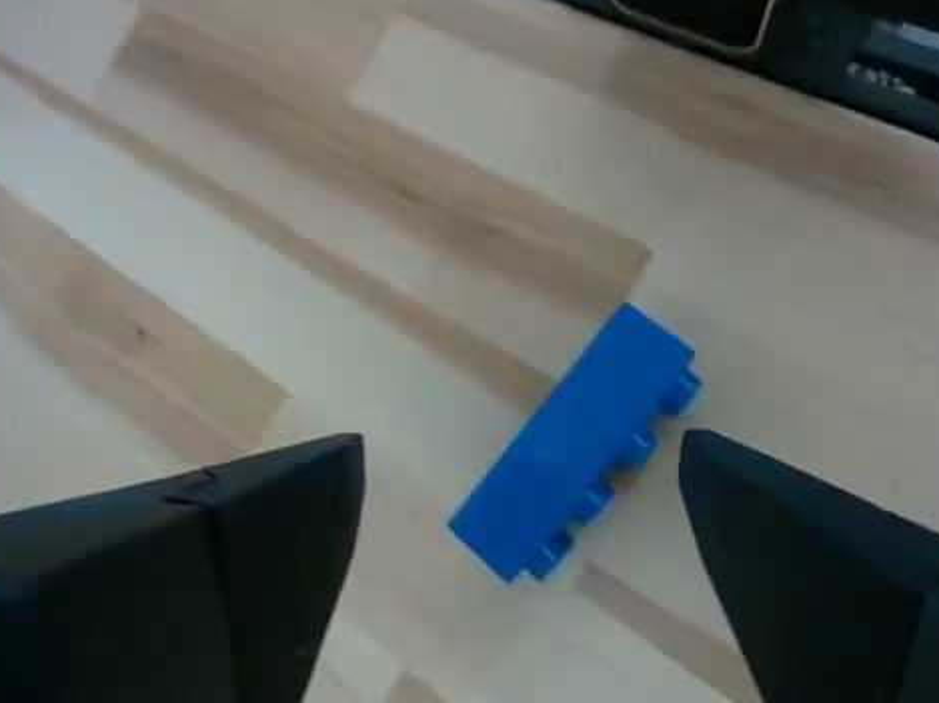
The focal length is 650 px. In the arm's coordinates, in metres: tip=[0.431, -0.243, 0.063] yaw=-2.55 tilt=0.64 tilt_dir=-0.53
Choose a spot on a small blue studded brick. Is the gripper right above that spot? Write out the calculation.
Small blue studded brick: pixel (581, 449)
Where the gripper would land: (560, 469)
Gap right in the picture: about 0.005 m
Gap up in the picture: about 0.004 m
Picture right, in the arm's axes = (cos(yaw), sin(yaw)) = (cos(-2.55), sin(-2.55)) = (-0.830, -0.558)
Picture up, in the arm's axes = (-sin(yaw), cos(yaw)) = (0.558, -0.830)
Move = gap right * picture right + gap up * picture up = 0.005 * (-0.830, -0.558) + 0.004 * (0.558, -0.830) = (-0.002, -0.006) m
Goal = tip + move = (0.431, -0.243) + (-0.002, -0.006) = (0.429, -0.249) m
Distance to move = sqrt((-0.002)^2 + (-0.006)^2) = 0.006 m
Lined up (within 0.02 m)? 0.006 < 0.02, so yes
